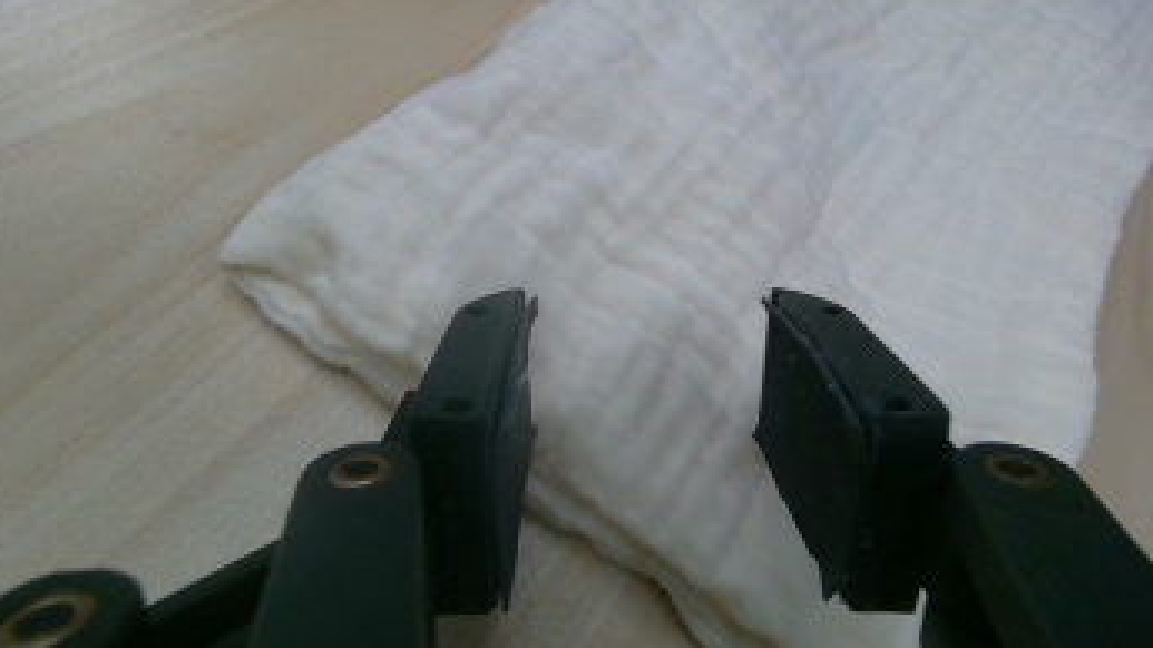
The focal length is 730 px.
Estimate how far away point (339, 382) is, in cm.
11.4
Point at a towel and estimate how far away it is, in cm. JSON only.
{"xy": [837, 98], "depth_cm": 17.2}
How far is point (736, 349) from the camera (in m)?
0.11
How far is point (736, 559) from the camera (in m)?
0.10
